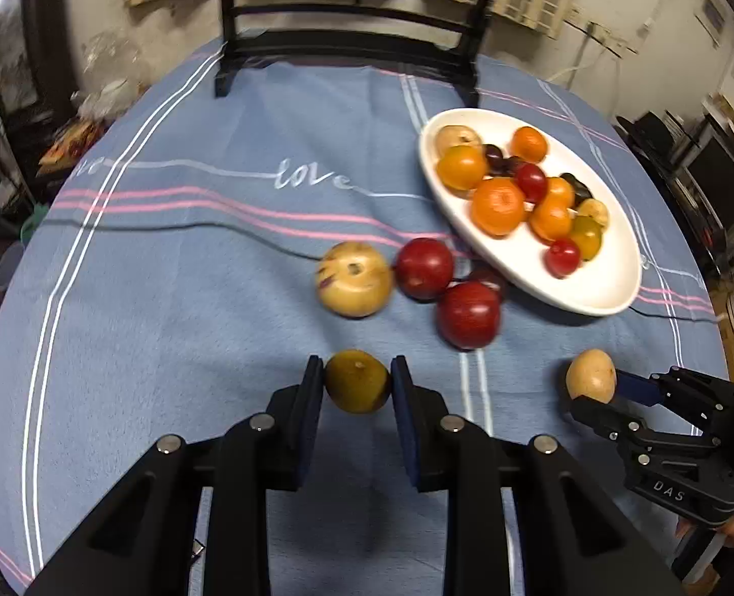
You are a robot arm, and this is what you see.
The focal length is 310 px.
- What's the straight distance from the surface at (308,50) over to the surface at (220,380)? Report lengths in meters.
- That's roughly 0.417 m.
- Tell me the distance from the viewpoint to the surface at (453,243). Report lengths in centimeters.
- Its depth is about 22.3 cm.
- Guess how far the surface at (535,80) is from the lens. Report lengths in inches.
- Looks like 17.6 in.
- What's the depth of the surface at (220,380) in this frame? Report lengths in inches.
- 6.1 in from the camera.
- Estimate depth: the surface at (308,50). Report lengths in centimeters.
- About 32.1 cm from the camera.
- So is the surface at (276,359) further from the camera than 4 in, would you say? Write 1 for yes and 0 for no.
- 1
